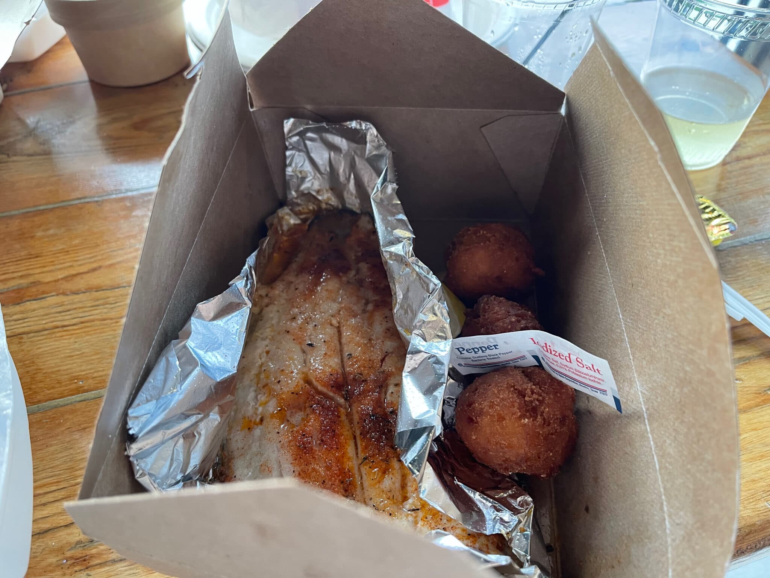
In real life, the salt packet at (540, 357) is about 6.7 centimeters long.
The actual distance between the gold foil wrapper at (715, 220) and the seasoned fish fillet at (329, 381) is close to 20.7 centimeters.
To fit around the seasoned fish fillet at (329, 381), the fingers should spread 7.3 centimeters.
The width across the fried dough ball at (518, 422) works out to 4.8 centimeters.
For the gold foil wrapper versus the crumpled foil at (191, 391), closer to the camera is the crumpled foil.
